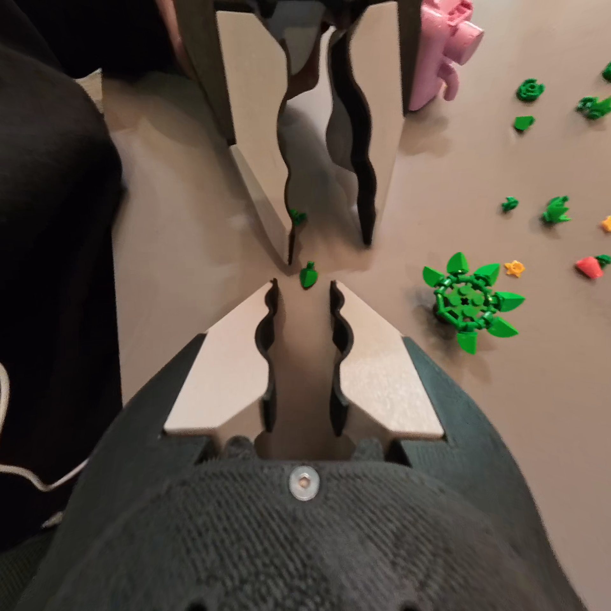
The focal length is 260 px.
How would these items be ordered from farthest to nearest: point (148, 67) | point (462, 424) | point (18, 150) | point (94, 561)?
point (148, 67) > point (18, 150) > point (462, 424) > point (94, 561)

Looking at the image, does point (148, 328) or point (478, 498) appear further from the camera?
point (148, 328)

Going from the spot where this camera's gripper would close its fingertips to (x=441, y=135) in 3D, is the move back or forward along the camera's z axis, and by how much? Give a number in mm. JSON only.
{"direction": "forward", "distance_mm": 29}

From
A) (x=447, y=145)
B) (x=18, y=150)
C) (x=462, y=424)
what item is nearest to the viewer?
(x=462, y=424)

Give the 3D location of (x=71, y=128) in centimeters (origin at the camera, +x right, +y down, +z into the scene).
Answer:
(-13.5, -10.2, 14.8)

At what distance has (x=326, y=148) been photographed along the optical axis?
0.18 meters

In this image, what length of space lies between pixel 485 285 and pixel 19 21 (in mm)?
309

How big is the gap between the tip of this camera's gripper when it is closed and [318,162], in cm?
9.3

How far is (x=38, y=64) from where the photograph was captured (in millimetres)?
148

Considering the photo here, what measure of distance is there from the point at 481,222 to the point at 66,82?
0.899 feet

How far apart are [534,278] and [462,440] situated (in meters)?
0.14

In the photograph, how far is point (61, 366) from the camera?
14.7 cm

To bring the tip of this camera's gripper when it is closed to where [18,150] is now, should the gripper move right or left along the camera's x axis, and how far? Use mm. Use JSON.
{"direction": "left", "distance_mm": 138}

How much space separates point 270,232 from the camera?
137 mm

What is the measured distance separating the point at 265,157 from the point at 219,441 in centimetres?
11.2

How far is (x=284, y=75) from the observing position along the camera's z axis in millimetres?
105

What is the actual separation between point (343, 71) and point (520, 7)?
0.23 metres

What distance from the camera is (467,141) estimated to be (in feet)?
0.59

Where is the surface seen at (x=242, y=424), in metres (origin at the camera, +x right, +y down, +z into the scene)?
(-0.016, 0.031, 0.066)

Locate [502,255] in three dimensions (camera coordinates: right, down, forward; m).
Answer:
(0.119, -0.030, 0.155)

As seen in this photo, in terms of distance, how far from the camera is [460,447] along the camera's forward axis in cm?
6.0

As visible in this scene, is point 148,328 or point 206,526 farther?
point 148,328

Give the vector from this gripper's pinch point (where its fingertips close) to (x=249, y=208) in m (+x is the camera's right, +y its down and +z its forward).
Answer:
(-0.038, -0.052, 0.023)

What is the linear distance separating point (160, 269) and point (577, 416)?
0.25 m

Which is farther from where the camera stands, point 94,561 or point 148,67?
point 148,67

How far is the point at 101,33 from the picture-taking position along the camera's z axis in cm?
19.0

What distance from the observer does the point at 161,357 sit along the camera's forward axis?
152 mm
